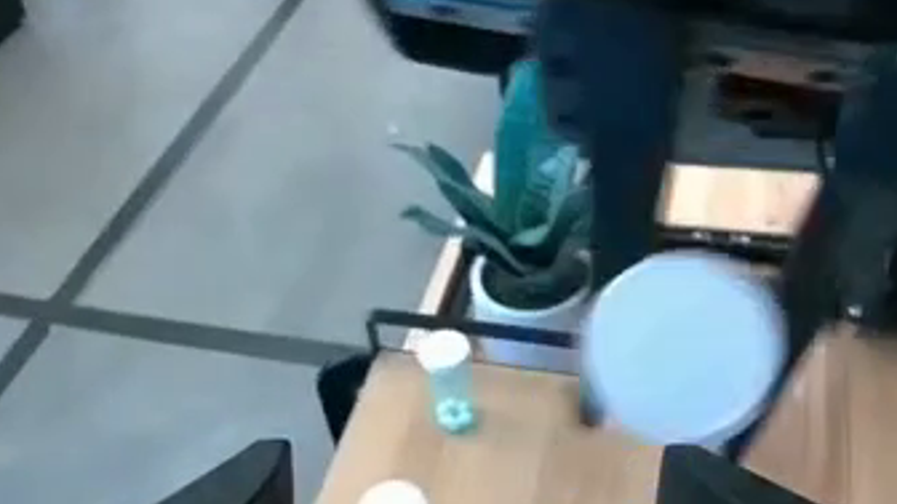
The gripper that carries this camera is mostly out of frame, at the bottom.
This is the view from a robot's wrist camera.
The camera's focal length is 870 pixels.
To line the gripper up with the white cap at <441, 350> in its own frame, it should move 3 millimeters to the right and 110 millimeters down.
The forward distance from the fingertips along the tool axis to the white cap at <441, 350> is 335 millimeters.
